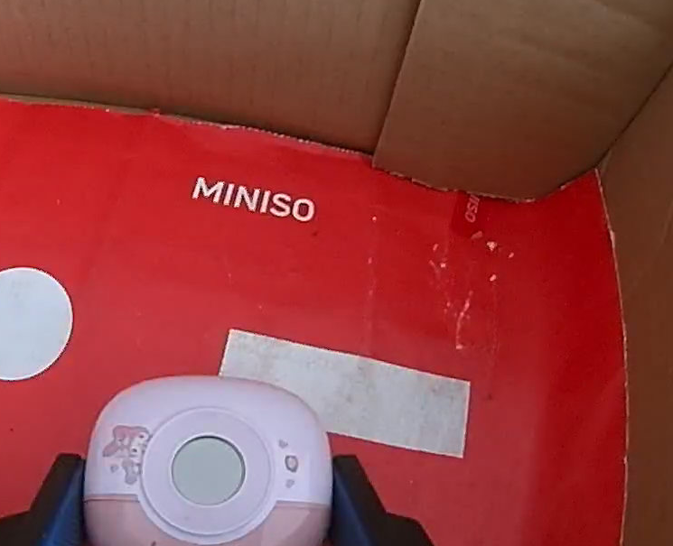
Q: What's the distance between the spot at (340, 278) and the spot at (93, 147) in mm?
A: Approximately 83 mm.
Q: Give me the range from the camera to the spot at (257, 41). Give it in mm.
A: Approximately 137 mm.
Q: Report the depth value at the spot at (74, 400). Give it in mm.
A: Approximately 119 mm.
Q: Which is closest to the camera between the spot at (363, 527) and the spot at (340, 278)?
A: The spot at (363, 527).
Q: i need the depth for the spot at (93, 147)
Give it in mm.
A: Approximately 153 mm.
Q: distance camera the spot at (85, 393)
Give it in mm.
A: Approximately 121 mm.
